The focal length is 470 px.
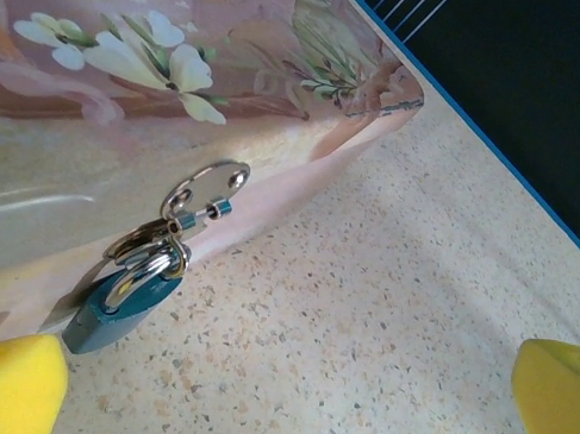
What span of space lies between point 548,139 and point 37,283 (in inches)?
21.80

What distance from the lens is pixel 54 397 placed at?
93mm

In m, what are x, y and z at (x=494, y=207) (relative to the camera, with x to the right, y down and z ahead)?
(0.176, -0.008, 0.400)

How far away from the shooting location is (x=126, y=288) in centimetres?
10.1

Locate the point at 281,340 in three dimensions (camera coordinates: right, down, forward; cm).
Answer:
(-0.3, 4.7, 18.0)

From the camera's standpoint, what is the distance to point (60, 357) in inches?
3.72

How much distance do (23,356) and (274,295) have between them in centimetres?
11.6

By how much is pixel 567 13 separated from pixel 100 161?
545mm

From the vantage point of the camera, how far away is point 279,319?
185mm

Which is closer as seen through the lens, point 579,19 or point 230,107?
point 230,107

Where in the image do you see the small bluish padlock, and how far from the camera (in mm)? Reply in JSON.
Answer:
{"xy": [117, 309], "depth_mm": 106}

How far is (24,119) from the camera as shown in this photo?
64mm

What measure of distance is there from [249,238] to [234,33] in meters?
0.098

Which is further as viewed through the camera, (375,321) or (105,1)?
(375,321)

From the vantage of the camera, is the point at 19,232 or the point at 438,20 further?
the point at 438,20

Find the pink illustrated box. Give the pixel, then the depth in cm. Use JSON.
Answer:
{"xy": [79, 85], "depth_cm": 7.3}

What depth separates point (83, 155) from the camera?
0.067 metres

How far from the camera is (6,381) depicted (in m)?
0.077

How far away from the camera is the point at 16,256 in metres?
0.071
